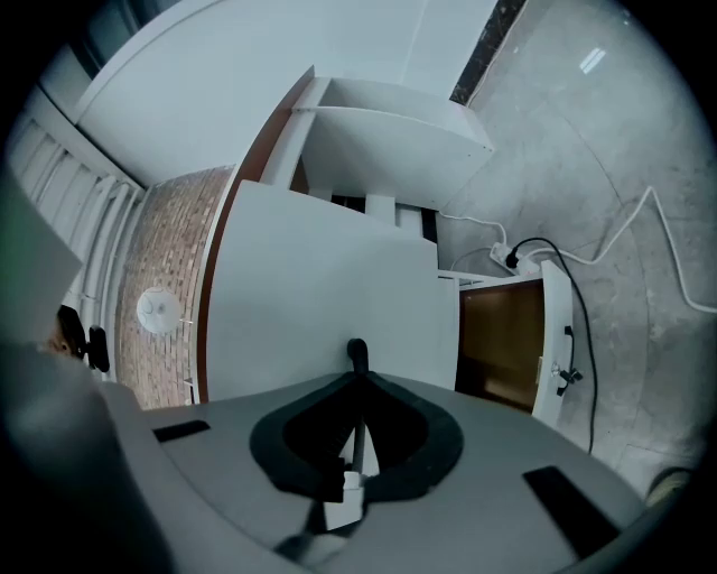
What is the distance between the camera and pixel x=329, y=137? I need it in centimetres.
46.5cm
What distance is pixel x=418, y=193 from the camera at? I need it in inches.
28.8in
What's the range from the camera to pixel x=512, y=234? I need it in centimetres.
40.7cm
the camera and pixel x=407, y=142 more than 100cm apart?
no
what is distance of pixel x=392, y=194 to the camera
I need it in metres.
0.763m
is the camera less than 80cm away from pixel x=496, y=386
yes
